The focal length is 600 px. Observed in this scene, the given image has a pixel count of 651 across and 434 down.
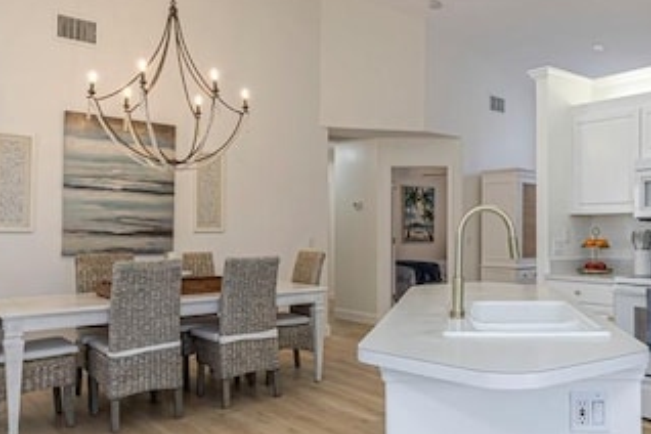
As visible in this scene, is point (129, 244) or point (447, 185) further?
point (447, 185)

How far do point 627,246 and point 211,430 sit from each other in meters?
3.17

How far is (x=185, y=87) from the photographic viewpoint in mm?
5459

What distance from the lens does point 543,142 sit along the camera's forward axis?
4.22m

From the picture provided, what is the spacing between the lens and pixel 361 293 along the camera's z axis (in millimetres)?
7562

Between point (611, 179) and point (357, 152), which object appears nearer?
point (611, 179)

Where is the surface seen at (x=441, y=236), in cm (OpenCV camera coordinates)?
(146, 24, 727)

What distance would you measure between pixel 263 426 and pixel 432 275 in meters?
4.13

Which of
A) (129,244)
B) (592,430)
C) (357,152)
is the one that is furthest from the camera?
(357,152)

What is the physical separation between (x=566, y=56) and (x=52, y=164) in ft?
17.7

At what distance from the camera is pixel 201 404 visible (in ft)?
13.7

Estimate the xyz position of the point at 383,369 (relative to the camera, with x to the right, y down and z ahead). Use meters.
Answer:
(0.16, 0.40, 1.55)

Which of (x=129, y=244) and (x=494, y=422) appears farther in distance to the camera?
(x=129, y=244)

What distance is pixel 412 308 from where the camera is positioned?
2227mm

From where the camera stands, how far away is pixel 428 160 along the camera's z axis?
7144 millimetres

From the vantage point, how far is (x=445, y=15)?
617 cm

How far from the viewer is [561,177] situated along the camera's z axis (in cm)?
427

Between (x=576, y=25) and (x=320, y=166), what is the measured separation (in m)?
2.93

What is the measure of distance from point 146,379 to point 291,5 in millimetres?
3866

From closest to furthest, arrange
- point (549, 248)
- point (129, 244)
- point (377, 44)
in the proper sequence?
1. point (549, 248)
2. point (129, 244)
3. point (377, 44)

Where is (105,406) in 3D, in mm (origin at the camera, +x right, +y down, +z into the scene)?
(-1417, 1255, 4174)

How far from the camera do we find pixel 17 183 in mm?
4789

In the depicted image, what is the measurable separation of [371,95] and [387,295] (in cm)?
246
